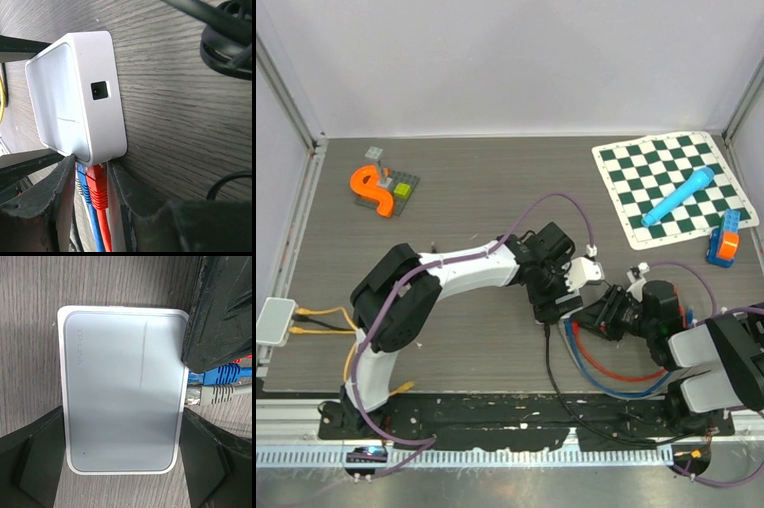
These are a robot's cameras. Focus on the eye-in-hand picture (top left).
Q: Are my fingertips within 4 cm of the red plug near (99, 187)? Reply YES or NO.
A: YES
